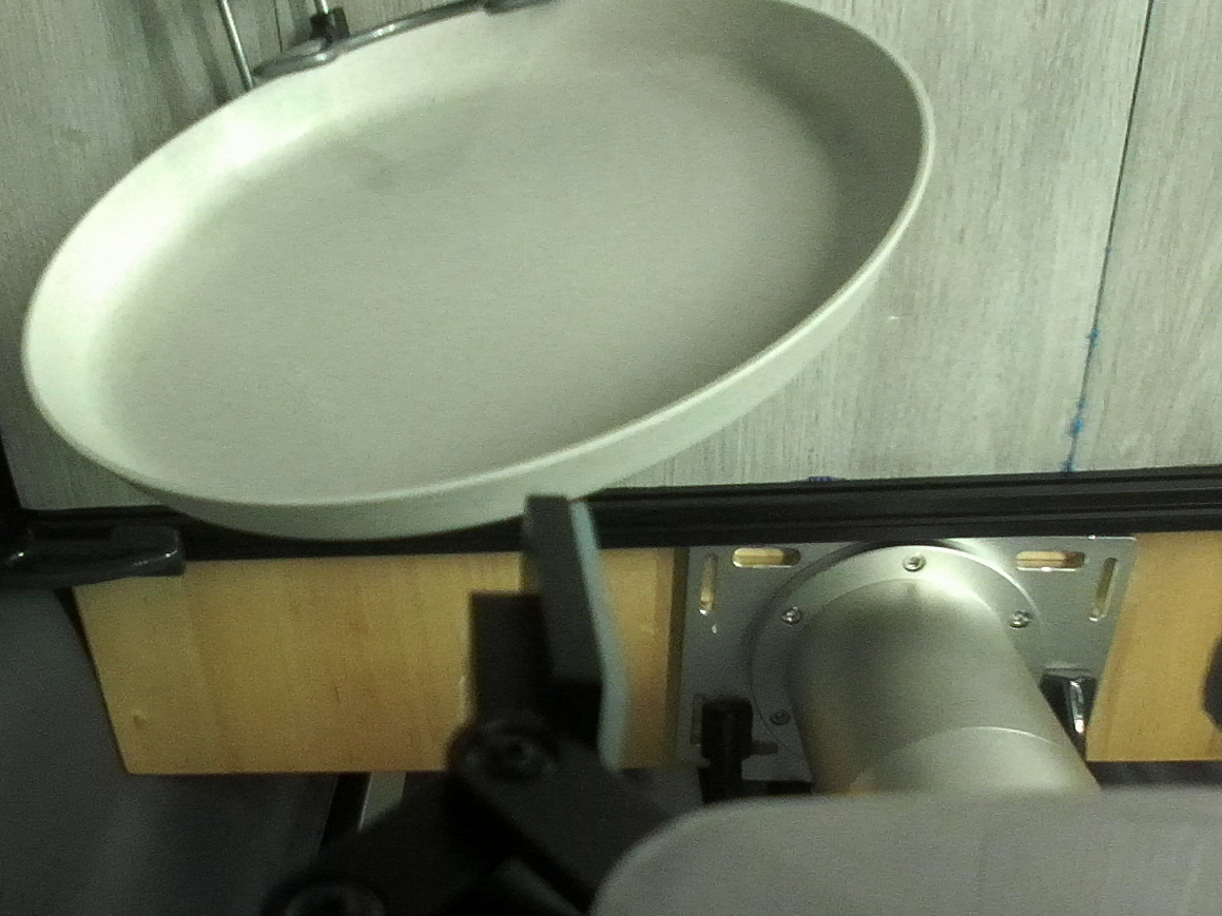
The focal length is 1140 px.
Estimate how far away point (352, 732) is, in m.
0.582
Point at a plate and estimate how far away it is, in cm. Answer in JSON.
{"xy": [474, 276], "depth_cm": 33.2}
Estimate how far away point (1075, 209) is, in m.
0.425
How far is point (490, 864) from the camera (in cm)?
10.0
